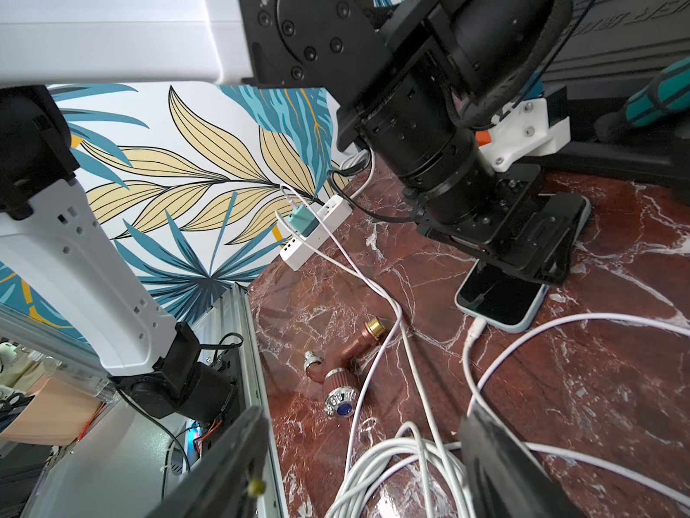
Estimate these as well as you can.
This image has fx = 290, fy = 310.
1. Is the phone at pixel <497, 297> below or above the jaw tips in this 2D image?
above
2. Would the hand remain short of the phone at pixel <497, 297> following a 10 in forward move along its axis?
no
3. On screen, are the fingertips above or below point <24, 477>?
above
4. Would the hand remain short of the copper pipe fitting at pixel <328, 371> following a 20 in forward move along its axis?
no
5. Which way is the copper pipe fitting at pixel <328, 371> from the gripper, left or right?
left
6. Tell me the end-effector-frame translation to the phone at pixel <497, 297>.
right: 12.7 cm, down: 7.0 cm and forward: 16.9 cm
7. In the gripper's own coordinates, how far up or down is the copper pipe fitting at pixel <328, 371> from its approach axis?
down: 16.7 cm
